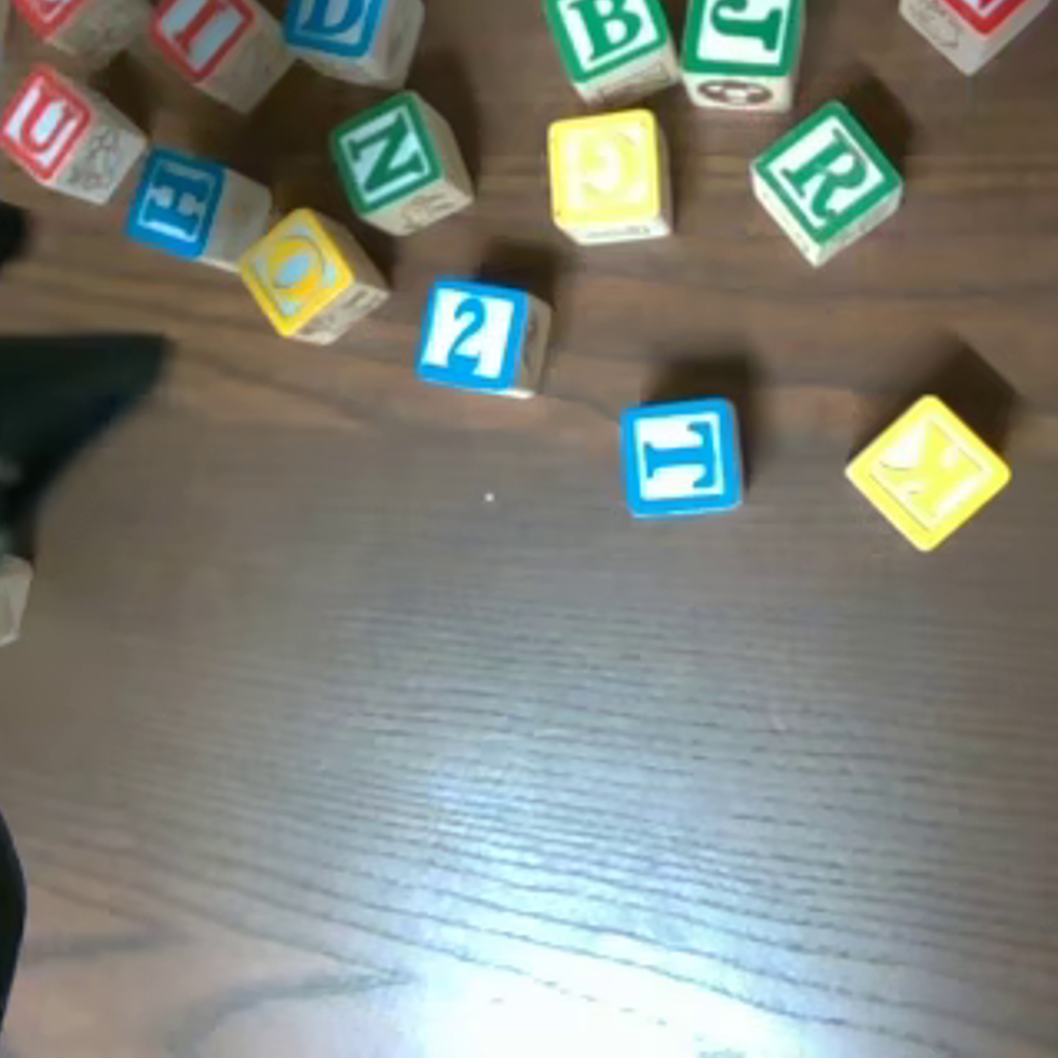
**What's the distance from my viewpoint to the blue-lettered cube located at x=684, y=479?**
I'd estimate 29.6 cm.

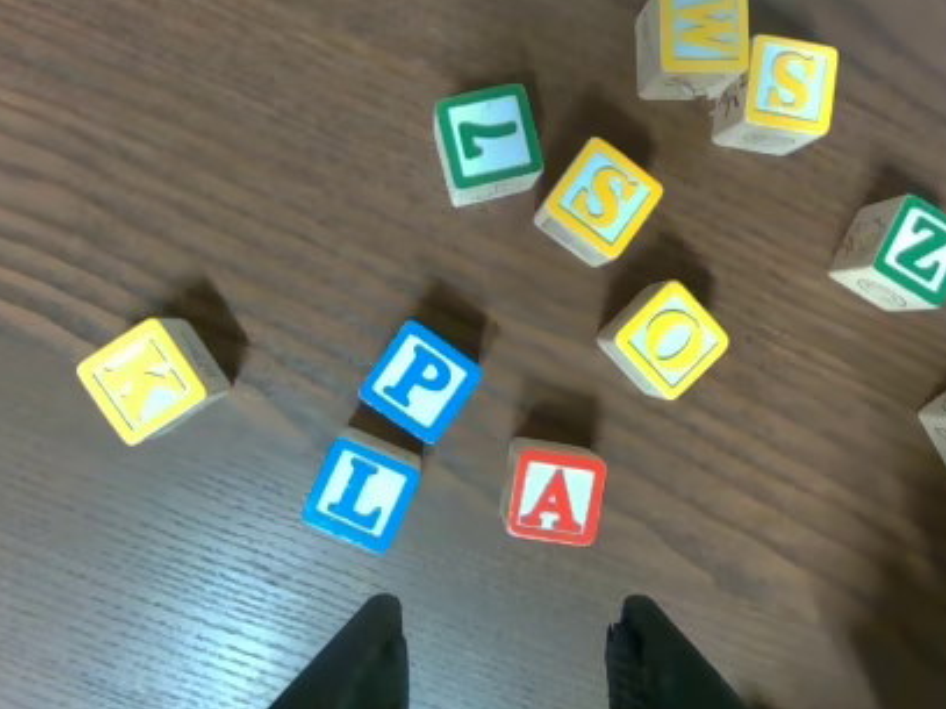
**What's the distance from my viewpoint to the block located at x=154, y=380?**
I'd estimate 23.5 cm.

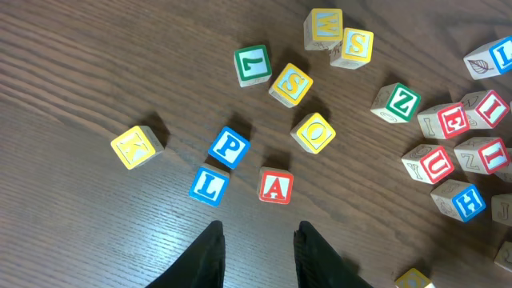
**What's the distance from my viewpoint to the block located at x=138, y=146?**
I'd estimate 23.4 cm.

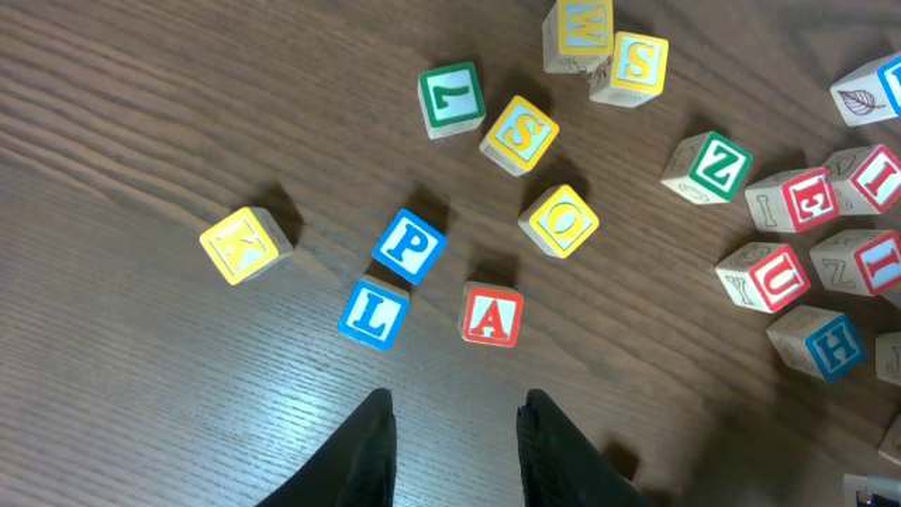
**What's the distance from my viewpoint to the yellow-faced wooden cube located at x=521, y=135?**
I'd estimate 24.1 cm.

